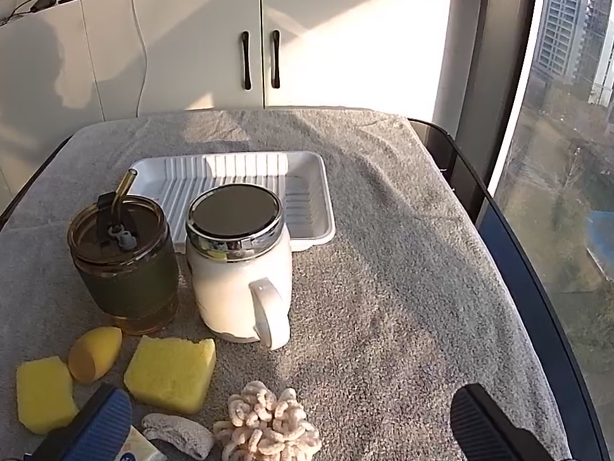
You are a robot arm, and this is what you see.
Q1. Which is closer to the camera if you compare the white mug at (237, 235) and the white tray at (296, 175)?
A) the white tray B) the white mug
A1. B

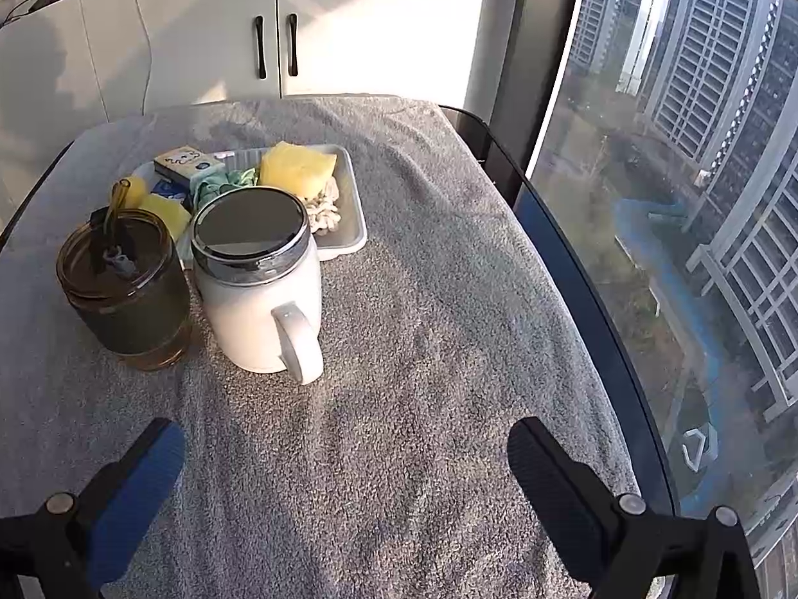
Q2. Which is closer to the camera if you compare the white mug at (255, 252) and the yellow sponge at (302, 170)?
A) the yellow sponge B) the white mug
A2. B

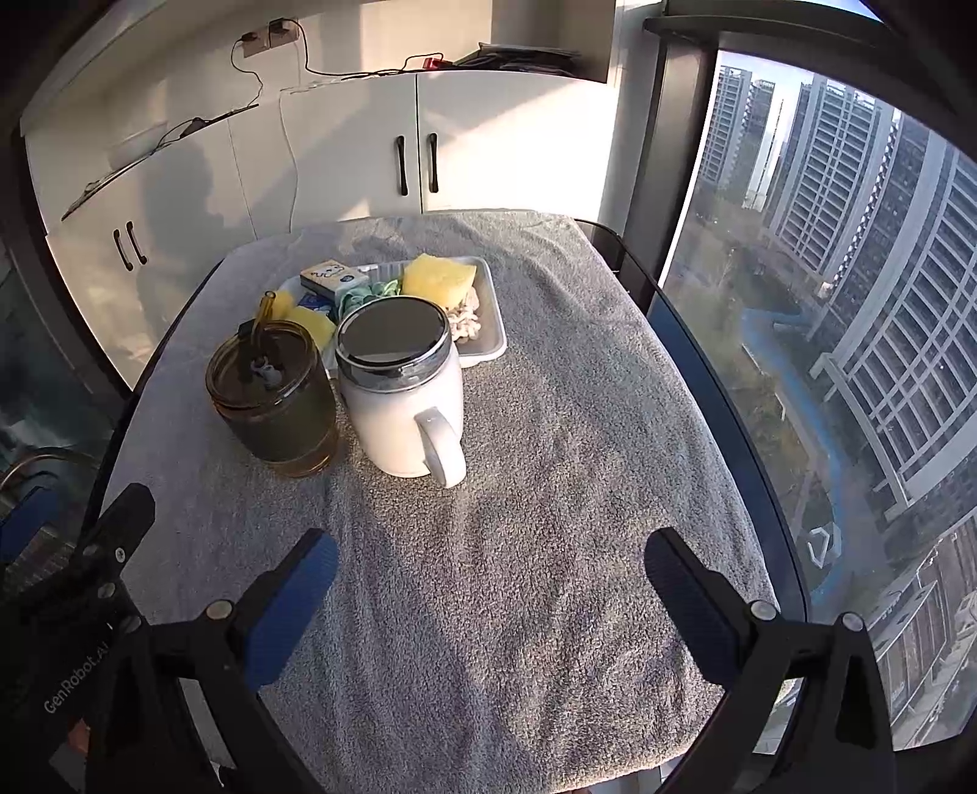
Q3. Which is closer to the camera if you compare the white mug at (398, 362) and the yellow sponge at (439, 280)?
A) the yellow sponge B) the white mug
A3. B

